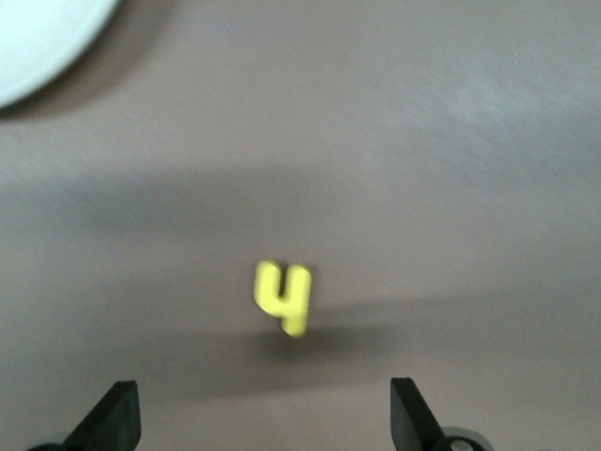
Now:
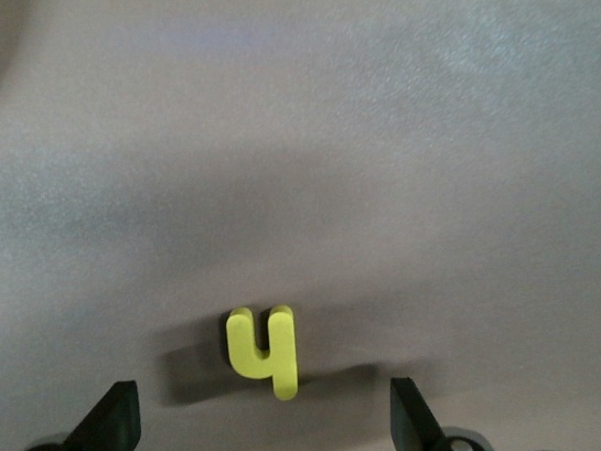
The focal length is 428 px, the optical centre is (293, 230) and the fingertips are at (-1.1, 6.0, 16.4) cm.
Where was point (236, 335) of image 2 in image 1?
[262, 280]
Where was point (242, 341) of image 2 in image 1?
[266, 285]
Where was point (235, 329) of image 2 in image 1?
[262, 275]
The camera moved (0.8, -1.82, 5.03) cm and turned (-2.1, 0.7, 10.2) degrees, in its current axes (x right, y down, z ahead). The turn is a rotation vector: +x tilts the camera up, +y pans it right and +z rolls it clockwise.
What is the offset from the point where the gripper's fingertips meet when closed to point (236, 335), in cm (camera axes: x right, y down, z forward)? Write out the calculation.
In image 1: (262, 280)
Lens distortion: small
Corrected for the turn = (262, 280) rotated by (2.1, -0.7, -10.2) degrees = (265, 269)
Disparity in y = 269 − 335 = -66 px
Pixels from centre = 269 − 230 = 39 px
Depth = (focal length × move down − pixels from centre × move ahead) / disparity = (428 × (-1.82) − 39 × 5.03) / (-66) = (-778.96 − 196.17) / (-66) = -975.13 / (-66) = 14.8 cm
Right of the camera = (x − centre x) × depth / focal length = (236 − 293) × 14.8 / 428 = -2.0 cm
Down from the camera = (y − centre y) × depth / focal length = (335 − 230) × 14.8 / 428 = 3.6 cm
Offset = (right, down, depth) − fingertips = (-2.0, 3.6, 14.8) − (-1.1, 6.0, 16.4) = (-0.9, -2.4, -1.6) cm
Is that point where the fingertips would close? no
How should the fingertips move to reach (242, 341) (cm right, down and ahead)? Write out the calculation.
In image 1: (266, 285)
Lens distortion: small
Corrected for the turn = (266, 285) rotated by (2.1, -0.7, -10.2) degrees = (270, 274)
Disparity in y = 274 − 341 = -67 px
Pixels from centre = 274 − 230 = 44 px
Depth = (focal length × move down − pixels from centre × move ahead) / disparity = (428 × (-1.82) − 44 × 5.03) / (-67) = (-778.96 − 221.32) / (-67) = -1000.28 / (-67) = 14.9 cm
Right of the camera = (x − centre x) × depth / focal length = (242 − 293) × 14.9 / 428 = -1.8 cm
Down from the camera = (y − centre y) × depth / focal length = (341 − 230) × 14.9 / 428 = 3.9 cm
Offset = (right, down, depth) − fingertips = (-1.8, 3.9, 14.9) − (-1.1, 6.0, 16.4) = (-0.7, -2.1, -1.5) cm
Is that point where the fingertips would close? no
